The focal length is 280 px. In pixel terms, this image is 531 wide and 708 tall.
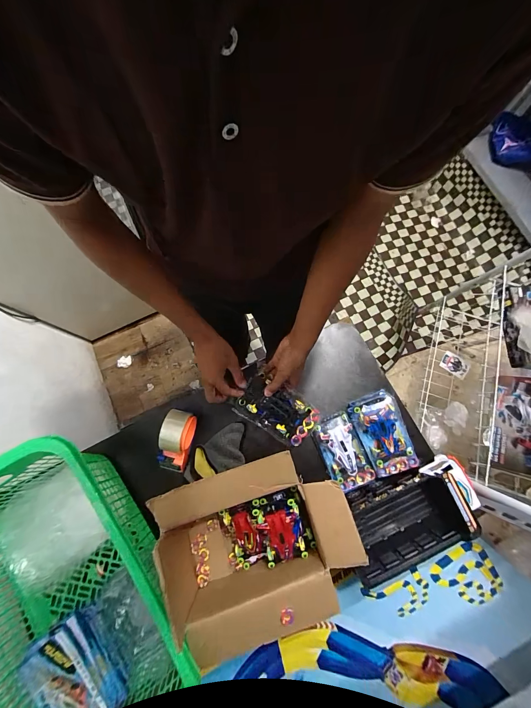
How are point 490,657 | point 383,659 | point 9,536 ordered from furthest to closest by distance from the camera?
point 9,536
point 383,659
point 490,657

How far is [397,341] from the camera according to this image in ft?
4.709

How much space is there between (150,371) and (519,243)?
207.8 centimetres

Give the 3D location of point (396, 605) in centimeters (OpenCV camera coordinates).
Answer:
(27.4, 52.6, 59.5)

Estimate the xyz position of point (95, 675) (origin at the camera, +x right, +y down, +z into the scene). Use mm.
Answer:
(-326, 615, 545)

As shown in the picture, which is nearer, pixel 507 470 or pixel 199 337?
pixel 199 337

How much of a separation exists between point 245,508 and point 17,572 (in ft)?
1.642

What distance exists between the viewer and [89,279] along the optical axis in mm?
1449

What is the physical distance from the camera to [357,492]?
0.655m

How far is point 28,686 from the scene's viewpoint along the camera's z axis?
21.02 inches

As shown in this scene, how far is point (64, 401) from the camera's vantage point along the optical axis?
1.183 metres

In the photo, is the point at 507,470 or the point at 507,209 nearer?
the point at 507,470

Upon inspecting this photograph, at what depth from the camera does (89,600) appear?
0.630 m

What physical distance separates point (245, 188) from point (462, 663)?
80.0 centimetres

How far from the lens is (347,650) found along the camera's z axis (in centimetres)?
57.0

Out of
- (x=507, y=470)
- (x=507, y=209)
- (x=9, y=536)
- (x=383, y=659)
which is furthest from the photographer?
(x=507, y=209)

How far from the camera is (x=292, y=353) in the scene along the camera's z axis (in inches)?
21.95

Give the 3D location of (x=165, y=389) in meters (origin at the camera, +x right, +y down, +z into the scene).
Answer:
(-0.524, 0.185, 1.494)

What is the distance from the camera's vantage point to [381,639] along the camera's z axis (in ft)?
1.848

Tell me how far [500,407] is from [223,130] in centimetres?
87.5

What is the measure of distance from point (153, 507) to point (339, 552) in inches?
13.51

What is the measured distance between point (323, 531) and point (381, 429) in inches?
10.32
